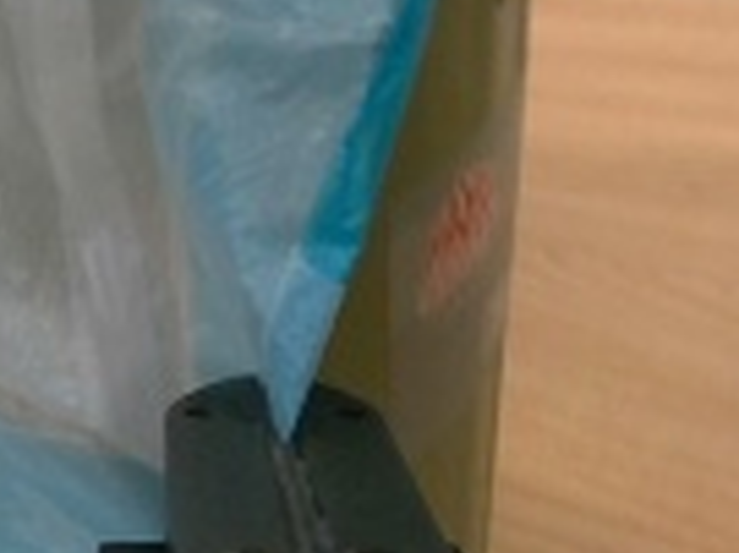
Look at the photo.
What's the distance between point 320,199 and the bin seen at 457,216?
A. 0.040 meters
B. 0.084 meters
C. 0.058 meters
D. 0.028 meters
A. 0.040 meters
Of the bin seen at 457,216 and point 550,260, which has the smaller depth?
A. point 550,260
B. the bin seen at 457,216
B. the bin seen at 457,216
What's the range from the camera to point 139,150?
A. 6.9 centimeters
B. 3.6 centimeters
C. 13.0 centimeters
C. 13.0 centimeters
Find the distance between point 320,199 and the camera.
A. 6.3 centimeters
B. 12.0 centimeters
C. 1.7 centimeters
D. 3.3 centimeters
B. 12.0 centimeters
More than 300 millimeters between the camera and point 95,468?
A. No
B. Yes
A. No
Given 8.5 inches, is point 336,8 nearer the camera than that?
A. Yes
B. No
A. Yes
